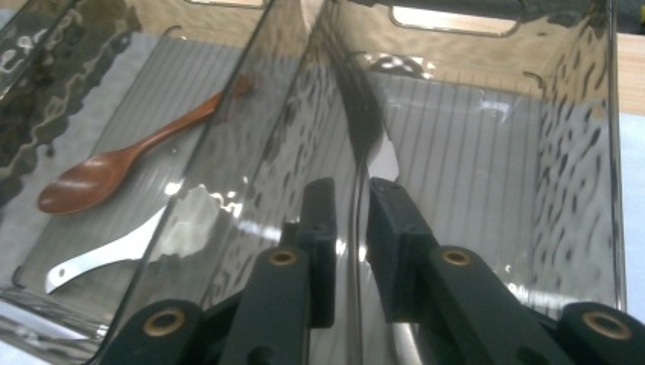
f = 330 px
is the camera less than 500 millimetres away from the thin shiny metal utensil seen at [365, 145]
yes
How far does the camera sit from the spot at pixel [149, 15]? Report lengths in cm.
30.1 centimetres
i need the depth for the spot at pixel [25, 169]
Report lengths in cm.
22.9 centimetres
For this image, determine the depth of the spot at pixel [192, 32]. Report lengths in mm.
302 millimetres
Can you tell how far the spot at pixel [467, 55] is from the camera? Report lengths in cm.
24.3 centimetres
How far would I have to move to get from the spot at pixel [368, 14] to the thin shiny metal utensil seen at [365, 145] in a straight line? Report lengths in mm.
97 millimetres
